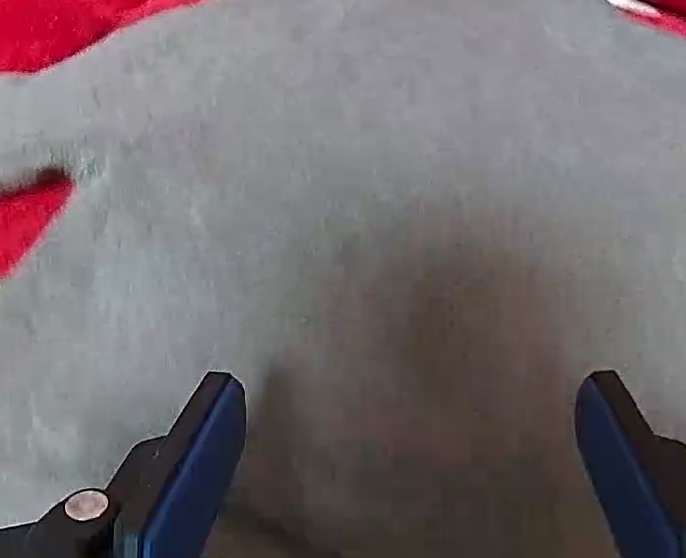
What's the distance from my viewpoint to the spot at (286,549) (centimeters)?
Roughly 13.2 centimeters from the viewpoint.
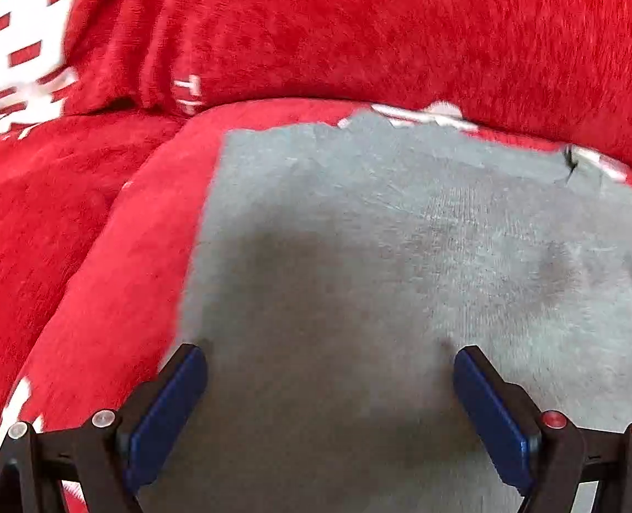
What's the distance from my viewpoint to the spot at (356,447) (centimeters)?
Roughly 10.2 centimeters from the viewpoint.
